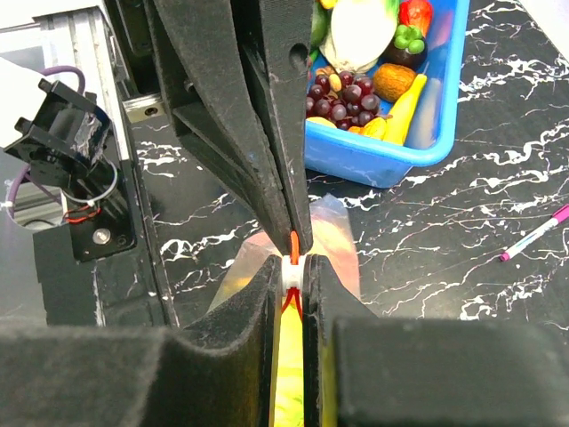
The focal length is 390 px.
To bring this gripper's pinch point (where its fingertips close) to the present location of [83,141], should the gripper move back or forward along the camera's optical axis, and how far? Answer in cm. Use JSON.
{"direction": "forward", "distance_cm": 24.5}

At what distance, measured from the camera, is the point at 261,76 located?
135mm

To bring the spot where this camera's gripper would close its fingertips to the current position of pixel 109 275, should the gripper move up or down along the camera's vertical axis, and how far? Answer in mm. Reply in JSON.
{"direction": "down", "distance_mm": 53}

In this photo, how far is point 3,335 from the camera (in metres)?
0.036

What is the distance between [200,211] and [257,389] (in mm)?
430

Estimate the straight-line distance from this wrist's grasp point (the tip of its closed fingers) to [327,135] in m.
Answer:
0.264

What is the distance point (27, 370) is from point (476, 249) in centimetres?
51.3

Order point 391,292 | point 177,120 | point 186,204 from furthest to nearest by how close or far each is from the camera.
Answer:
point 186,204 → point 391,292 → point 177,120

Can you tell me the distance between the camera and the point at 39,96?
37.0 cm

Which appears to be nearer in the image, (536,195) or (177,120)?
(177,120)

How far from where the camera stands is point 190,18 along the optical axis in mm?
113

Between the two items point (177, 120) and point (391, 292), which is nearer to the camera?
point (177, 120)

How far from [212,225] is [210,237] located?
0.015 m

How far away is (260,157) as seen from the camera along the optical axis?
0.468 feet

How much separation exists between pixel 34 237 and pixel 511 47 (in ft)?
2.493

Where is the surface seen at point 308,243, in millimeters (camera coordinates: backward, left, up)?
(-162, -10, -13)

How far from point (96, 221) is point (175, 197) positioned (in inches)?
3.73

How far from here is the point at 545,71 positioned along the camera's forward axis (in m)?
0.599

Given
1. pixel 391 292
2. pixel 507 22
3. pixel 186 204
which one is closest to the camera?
pixel 391 292

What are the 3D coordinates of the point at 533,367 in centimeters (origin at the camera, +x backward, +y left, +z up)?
(-2.9, -2.0, -1.3)

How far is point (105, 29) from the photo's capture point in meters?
0.630

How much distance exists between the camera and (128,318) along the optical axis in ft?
1.447

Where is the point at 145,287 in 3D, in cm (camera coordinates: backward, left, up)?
(-45.6, 15.9, -8.6)

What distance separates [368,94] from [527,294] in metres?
0.317

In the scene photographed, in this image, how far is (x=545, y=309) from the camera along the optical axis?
1.439 feet

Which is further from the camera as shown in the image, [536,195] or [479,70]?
[479,70]

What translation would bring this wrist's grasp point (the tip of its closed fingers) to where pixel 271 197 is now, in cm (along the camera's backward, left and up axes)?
(-0.1, 0.9, 2.5)
